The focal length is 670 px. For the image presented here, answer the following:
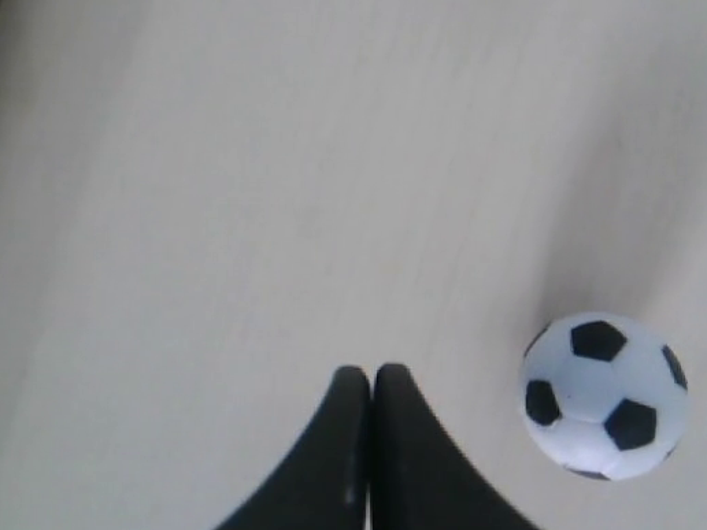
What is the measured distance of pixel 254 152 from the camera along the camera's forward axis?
0.150 metres

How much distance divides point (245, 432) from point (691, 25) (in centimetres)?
14.1

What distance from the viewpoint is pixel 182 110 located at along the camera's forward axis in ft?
0.481

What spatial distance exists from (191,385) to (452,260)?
0.225 feet

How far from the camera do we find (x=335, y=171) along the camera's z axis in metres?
0.152

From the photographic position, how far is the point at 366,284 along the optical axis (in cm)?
16.0

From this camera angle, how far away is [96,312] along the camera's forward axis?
157mm

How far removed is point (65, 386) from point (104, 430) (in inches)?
0.55

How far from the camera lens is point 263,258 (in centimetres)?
15.6

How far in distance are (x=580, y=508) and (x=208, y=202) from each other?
0.124 m

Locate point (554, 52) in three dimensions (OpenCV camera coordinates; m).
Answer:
(0.045, -0.048, 0.149)

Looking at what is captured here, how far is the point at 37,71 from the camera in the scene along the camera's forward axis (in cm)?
14.3

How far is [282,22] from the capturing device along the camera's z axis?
0.470ft

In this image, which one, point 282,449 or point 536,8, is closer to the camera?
point 536,8

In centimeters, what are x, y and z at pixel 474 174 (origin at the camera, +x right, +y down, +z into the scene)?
(2.8, -2.1, 15.5)

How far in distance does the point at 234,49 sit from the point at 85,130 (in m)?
0.036

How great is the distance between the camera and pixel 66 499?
0.168 metres

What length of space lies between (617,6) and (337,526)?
12.9 centimetres

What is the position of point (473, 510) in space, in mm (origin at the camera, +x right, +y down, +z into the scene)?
(13, 27, 75)

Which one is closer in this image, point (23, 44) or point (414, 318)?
point (23, 44)

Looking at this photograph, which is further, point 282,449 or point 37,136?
point 282,449
